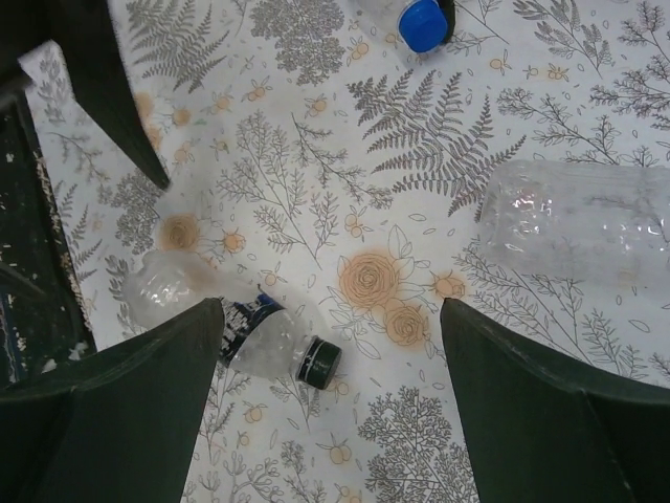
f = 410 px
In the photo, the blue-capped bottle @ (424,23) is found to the right of the gripper.
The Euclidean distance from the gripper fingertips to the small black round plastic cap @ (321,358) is 12 centimeters.
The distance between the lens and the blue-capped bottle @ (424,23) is 28 centimeters.
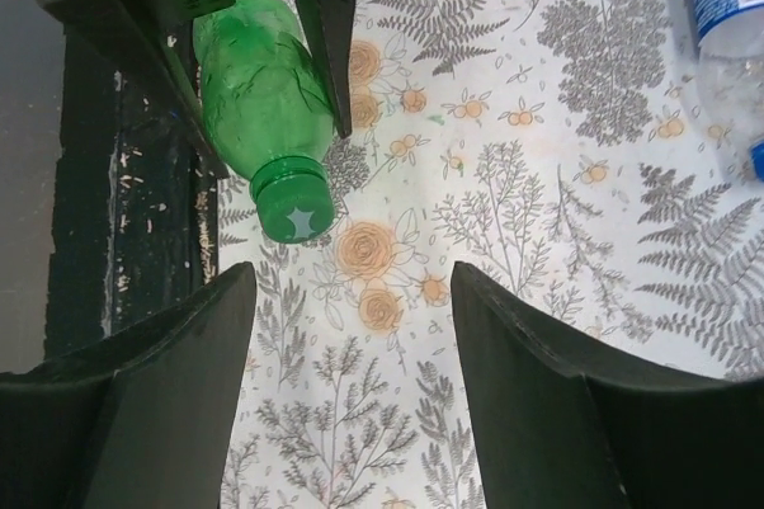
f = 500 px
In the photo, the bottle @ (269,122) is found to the left of the gripper.
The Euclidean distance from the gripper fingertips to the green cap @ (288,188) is 6 centimeters.
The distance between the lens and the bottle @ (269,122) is 21 centimeters.
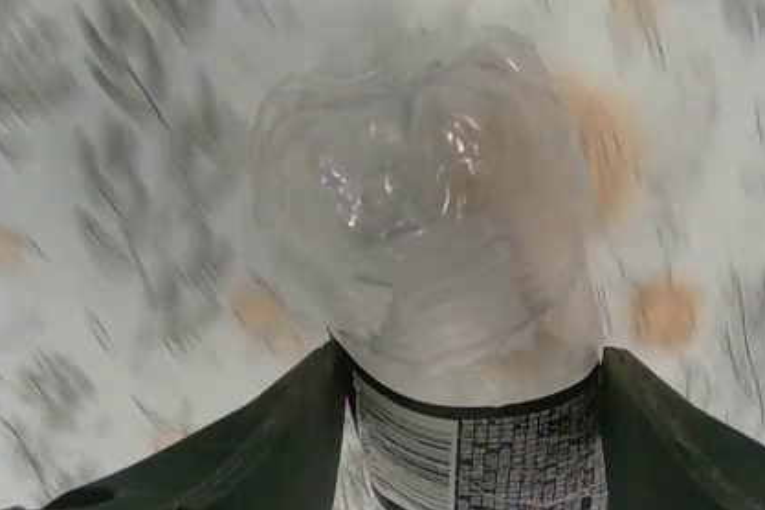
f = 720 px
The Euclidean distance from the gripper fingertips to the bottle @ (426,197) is 4 centimeters.
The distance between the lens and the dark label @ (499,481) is 14 centimeters.
